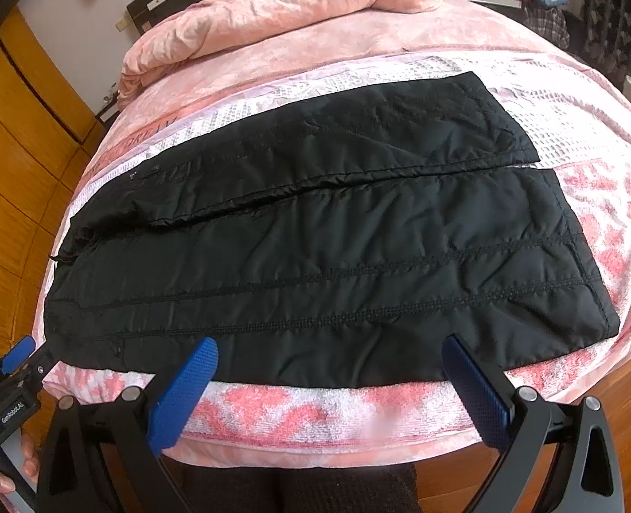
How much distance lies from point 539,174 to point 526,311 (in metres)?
0.179

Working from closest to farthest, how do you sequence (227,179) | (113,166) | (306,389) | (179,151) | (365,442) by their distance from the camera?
(365,442) → (306,389) → (227,179) → (179,151) → (113,166)

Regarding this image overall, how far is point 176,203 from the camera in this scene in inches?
14.63

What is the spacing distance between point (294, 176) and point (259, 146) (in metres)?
0.104

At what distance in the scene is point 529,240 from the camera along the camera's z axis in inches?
8.42

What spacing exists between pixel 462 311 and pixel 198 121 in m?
0.594

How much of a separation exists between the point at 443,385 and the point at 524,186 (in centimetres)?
23.7

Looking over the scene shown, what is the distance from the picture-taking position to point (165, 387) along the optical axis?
73mm

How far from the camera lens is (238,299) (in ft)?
0.940

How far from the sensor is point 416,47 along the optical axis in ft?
1.474

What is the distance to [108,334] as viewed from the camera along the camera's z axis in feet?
1.076

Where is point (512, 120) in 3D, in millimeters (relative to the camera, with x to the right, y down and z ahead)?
(272, -195, 278)

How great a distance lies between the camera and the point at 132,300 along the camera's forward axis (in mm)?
337

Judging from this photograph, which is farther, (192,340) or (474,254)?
(192,340)

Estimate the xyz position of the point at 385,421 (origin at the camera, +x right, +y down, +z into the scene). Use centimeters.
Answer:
(5.4, 13.2, 18.6)

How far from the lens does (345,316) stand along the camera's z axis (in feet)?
0.802

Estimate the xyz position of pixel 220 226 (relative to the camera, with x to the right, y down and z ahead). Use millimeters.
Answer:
(-123, -39, 341)

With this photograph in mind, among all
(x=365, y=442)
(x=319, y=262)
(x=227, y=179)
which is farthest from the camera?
(x=227, y=179)

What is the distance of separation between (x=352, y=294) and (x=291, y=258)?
0.251 ft

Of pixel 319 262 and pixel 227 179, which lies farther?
pixel 227 179

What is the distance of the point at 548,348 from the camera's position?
16.4 cm

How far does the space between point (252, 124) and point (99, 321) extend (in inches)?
16.65

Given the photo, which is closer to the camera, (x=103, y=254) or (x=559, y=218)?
(x=559, y=218)
